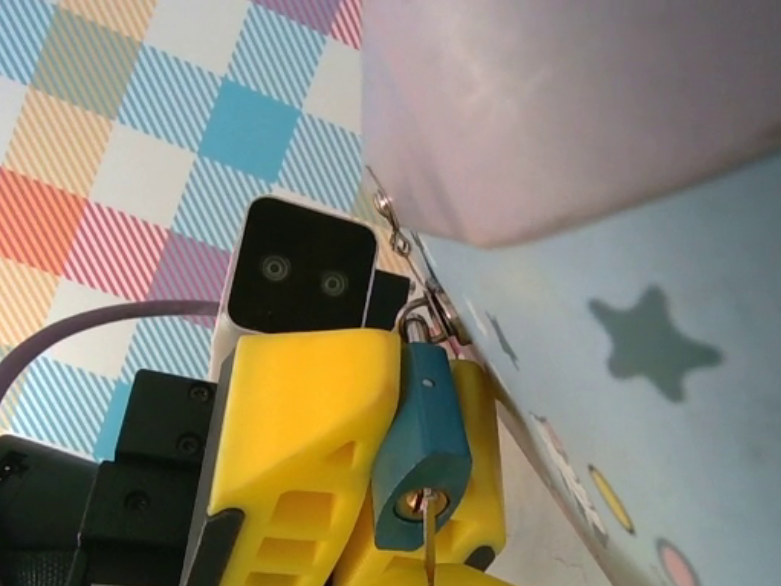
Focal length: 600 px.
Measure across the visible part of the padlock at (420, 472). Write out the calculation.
True span ≈ 3.1 cm
Endpoints: (400, 549), (449, 366)
Apparent span = √((449 − 400)² + (549 − 366)²) = 189 px
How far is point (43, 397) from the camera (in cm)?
63.6
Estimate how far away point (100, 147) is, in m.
0.62
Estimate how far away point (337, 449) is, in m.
0.10
